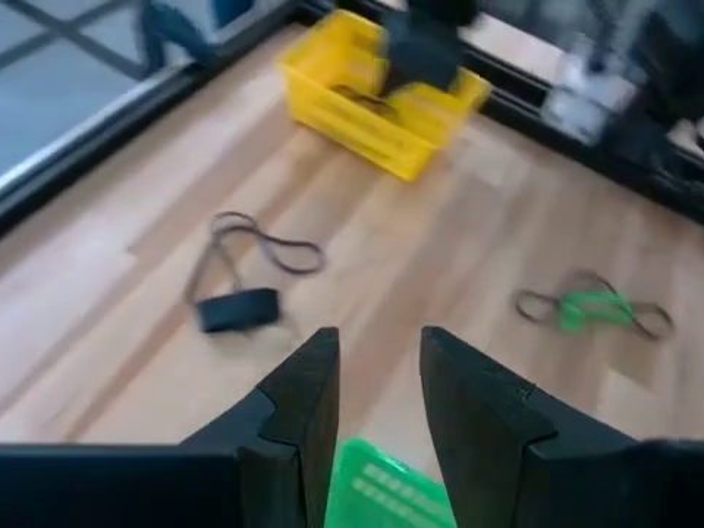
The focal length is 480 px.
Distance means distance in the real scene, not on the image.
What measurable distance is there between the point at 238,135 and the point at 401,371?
242 millimetres

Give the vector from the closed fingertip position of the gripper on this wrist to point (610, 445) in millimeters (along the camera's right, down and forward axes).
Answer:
(23, 2, -52)

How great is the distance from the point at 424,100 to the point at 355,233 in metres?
0.168

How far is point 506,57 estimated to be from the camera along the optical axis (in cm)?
54.3

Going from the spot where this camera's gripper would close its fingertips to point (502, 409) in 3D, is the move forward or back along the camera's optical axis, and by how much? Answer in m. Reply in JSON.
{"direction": "back", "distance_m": 0.042}

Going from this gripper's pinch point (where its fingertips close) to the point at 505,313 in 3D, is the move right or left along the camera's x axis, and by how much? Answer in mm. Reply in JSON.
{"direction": "right", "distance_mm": 107}

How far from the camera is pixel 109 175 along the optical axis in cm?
36.2

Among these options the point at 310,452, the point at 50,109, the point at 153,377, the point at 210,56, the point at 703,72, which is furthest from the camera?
the point at 50,109

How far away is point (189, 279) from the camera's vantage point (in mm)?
327

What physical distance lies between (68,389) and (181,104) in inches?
10.17

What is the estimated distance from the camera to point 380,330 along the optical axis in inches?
13.09

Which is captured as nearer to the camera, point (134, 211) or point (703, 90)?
point (134, 211)

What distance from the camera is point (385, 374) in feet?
1.034

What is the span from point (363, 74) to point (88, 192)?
0.277 meters

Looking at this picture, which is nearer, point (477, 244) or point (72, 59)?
point (477, 244)

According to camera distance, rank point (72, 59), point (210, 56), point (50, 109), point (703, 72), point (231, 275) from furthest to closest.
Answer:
point (72, 59), point (50, 109), point (210, 56), point (703, 72), point (231, 275)

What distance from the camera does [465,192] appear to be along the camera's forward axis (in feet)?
1.381

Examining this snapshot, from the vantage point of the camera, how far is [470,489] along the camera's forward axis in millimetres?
77

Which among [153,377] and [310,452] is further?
[153,377]

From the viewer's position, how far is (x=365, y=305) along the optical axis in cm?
34.2

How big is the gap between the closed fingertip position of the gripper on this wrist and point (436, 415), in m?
0.022

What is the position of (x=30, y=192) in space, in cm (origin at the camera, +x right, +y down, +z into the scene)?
(-22.4, -5.0, 32.4)

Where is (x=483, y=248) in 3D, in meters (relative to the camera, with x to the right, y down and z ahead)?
(0.107, -0.013, 0.389)

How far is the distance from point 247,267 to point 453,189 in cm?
19.5

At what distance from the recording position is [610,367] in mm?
349

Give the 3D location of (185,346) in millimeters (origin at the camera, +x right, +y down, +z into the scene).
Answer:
(-107, 53, 301)

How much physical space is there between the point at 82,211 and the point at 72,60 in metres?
1.731
